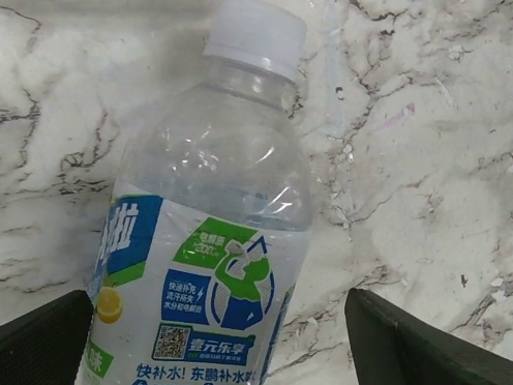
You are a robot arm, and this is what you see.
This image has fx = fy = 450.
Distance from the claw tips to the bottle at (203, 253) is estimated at 1.0 in.
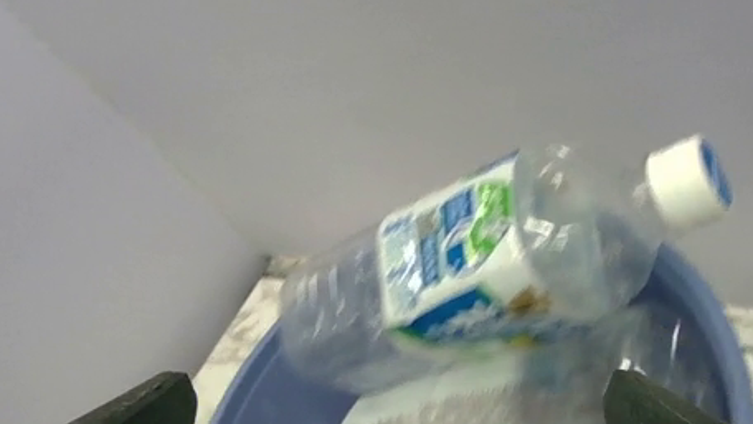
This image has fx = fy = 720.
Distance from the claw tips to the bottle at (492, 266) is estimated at 4.4 in.
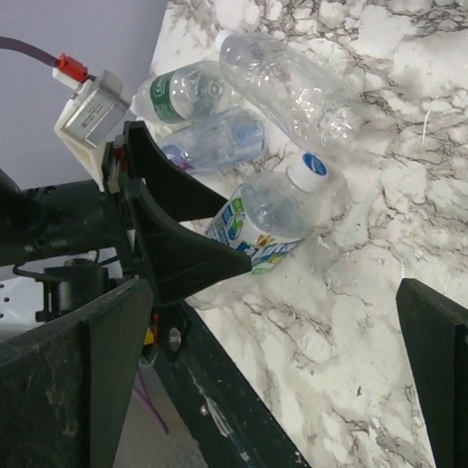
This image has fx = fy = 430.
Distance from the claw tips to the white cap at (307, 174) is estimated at 9.1 in.
